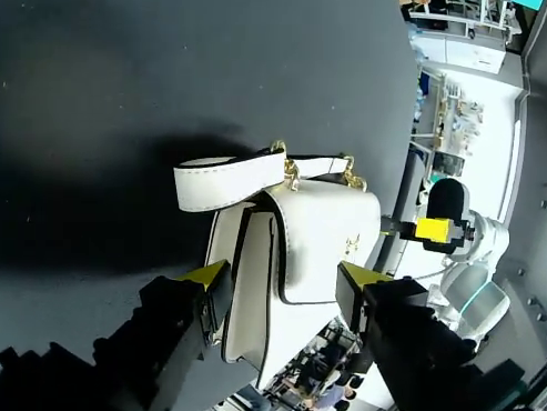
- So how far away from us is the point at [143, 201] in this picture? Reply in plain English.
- The point at [143, 201] lies at roughly 10 cm from the camera.
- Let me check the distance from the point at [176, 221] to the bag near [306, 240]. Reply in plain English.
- The distance separating the point at [176, 221] and the bag near [306, 240] is roughly 8 cm.
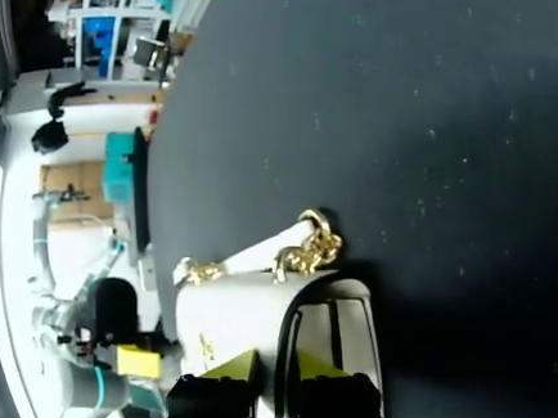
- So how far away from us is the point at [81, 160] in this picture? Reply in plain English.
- The point at [81, 160] lies at roughly 265 cm from the camera.
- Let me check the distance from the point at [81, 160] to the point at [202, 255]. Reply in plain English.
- The distance separating the point at [81, 160] and the point at [202, 255] is roughly 335 cm.
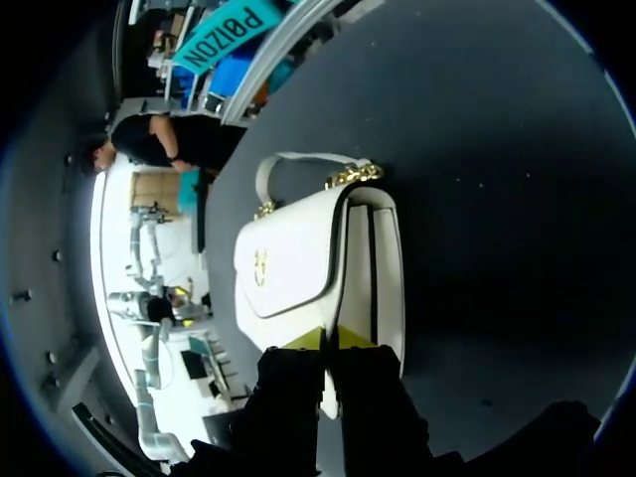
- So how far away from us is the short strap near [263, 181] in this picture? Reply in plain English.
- The short strap near [263, 181] lies at roughly 29 cm from the camera.
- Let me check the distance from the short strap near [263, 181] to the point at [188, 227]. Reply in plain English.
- The distance separating the short strap near [263, 181] and the point at [188, 227] is roughly 317 cm.
